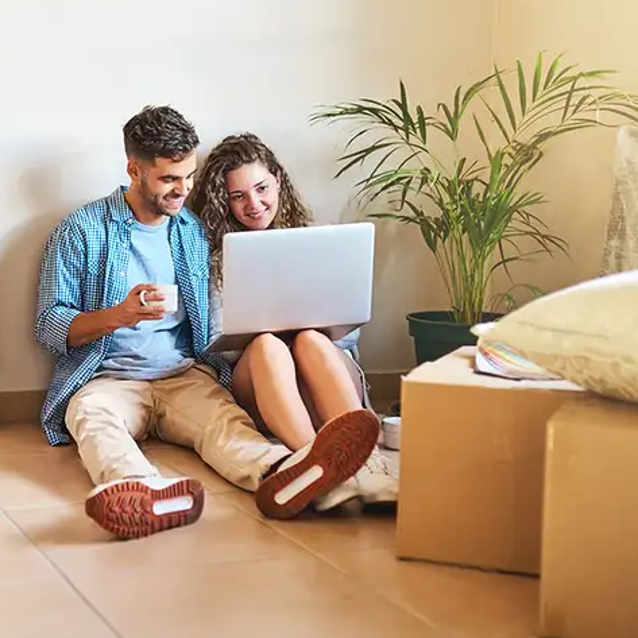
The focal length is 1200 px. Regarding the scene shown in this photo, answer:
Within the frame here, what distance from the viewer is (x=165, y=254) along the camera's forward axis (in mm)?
2978

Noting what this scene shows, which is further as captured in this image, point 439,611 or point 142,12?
point 142,12

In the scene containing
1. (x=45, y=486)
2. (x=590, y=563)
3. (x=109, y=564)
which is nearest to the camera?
(x=590, y=563)

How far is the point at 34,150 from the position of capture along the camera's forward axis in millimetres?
3051

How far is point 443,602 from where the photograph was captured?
186 cm

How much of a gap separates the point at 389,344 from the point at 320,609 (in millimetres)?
1755

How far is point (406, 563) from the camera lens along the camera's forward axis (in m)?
2.05

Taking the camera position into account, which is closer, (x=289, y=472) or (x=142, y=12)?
(x=289, y=472)

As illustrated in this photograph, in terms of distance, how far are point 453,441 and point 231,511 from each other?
21.0 inches

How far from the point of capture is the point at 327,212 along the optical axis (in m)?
3.39

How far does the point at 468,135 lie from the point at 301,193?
1.83 feet

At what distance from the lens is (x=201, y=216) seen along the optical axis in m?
3.09

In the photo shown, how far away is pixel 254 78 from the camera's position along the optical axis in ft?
10.7

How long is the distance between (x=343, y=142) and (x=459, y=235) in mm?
460

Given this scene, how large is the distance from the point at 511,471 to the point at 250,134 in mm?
1484

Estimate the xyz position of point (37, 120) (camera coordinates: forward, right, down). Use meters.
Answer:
(3.04, -0.72, -0.50)

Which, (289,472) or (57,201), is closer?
(289,472)

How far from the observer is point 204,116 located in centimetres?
320

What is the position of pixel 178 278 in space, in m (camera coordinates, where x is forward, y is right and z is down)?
(2.99, -0.35, -0.10)

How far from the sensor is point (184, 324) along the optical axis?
3.02 m

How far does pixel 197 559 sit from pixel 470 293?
135 cm

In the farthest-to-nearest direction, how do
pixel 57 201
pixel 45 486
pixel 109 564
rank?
pixel 57 201
pixel 45 486
pixel 109 564

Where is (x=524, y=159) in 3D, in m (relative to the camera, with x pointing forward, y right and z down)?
(3.12, 0.53, -0.41)
